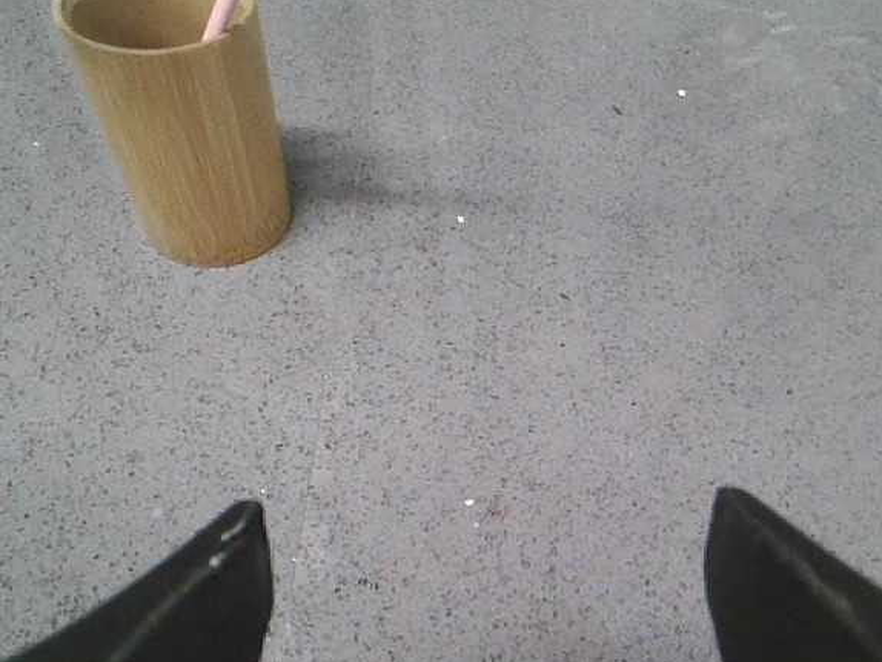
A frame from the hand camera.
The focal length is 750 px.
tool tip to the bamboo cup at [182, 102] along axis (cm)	24.0
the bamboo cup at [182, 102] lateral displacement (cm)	13.4 left
